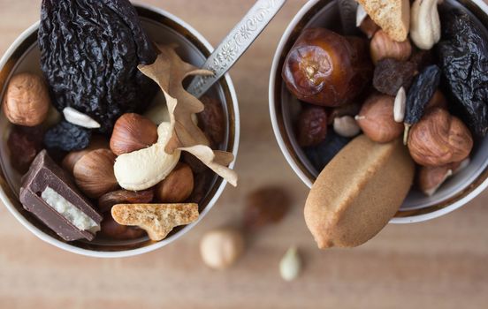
Query: The hazelnut at column 439, row 139 to the chocolate piece at column 57, row 200, how far? In mm, please. Digits only.
Result: 98
Query: How far is the brown date at column 327, row 67 from me, looking through this camera? In mm, please. Digits only.
Result: 236
Query: what is distance of the chocolate piece at column 57, row 200 to the camera
In mm, please. Digits only.
Result: 240
Query: is the hazelnut at column 439, row 139 closer than 600 mm to the camera
Result: yes
Query: Which one is closer to the lens, the surface at column 64, row 207 or the surface at column 256, row 67, in this image?
Result: surface at column 64, row 207
Query: how far is it the surface at column 64, row 207 to the brown date at column 327, row 67
In mm, please. Digits only.
Result: 76
